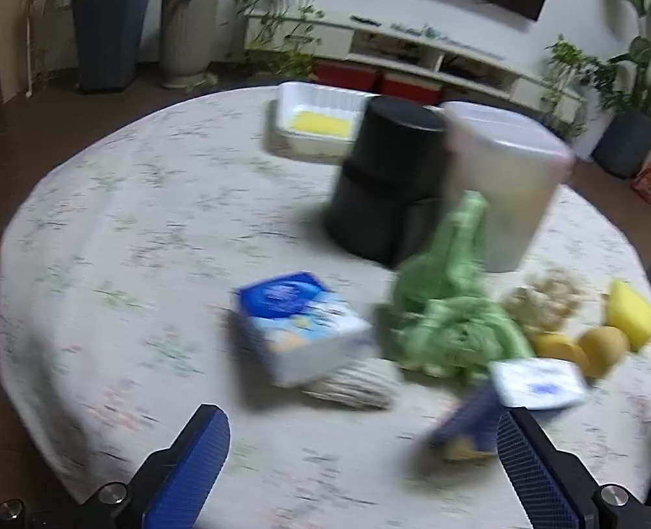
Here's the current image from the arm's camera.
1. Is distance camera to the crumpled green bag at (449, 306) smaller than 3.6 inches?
No
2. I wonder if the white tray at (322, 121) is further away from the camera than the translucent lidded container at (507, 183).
Yes
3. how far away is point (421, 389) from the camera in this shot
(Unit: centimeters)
Around 23.8 centimeters.
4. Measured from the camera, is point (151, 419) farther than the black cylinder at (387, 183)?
No
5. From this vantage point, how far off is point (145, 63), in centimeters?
I'd say 195.8 centimeters.
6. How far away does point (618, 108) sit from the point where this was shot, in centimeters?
Roughly 199.5 centimeters.
